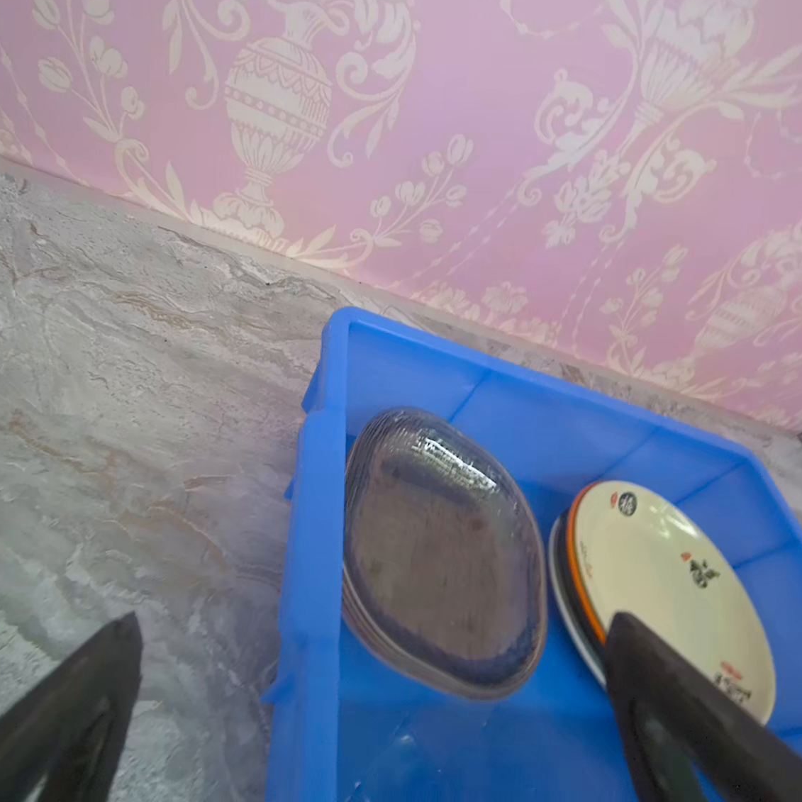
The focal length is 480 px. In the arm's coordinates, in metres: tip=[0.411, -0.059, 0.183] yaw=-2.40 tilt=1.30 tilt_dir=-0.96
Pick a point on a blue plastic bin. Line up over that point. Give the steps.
Blue plastic bin: pixel (371, 735)
Going straight down, the gripper lands at: (205, 773)
Gap right in the image ~ 0.075 m
Gap up in the image ~ 0.017 m
Image right, in the arm's axes = (cos(yaw), sin(yaw)) = (cos(-2.40), sin(-2.40)) = (-0.737, -0.675)
Image up, in the arm's axes = (-sin(yaw), cos(yaw)) = (0.675, -0.737)
Move = gap right * image right + gap up * image up = 0.075 * (-0.737, -0.675) + 0.017 * (0.675, -0.737) = (-0.044, -0.063) m
New position = tip + move = (0.411, -0.059) + (-0.044, -0.063) = (0.367, -0.122) m
Distance to move = sqrt((-0.044)**2 + (-0.063)**2) = 0.077 m
Lined up before moving (within 0.02 m)? 0.077 >= 0.02, so no
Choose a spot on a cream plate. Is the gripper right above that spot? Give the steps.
Cream plate: pixel (649, 566)
Going straight down, the gripper lands at: (205, 773)
Gap right in the image ~ 0.281 m
Gap up in the image ~ 0.121 m
Image right, in the arm's axes = (cos(yaw), sin(yaw)) = (cos(-2.40), sin(-2.40)) = (-0.737, -0.675)
Image up, in the arm's axes = (-sin(yaw), cos(yaw)) = (0.675, -0.737)
Move = gap right * image right + gap up * image up = 0.281 * (-0.737, -0.675) + 0.121 * (0.675, -0.737) = (-0.125, -0.279) m
New position = tip + move = (0.411, -0.059) + (-0.125, -0.279) = (0.286, -0.338) m
Distance to move = sqrt((-0.125)**2 + (-0.279)**2) = 0.306 m
Lined up (within 0.02 m)? 0.306 >= 0.02, so no
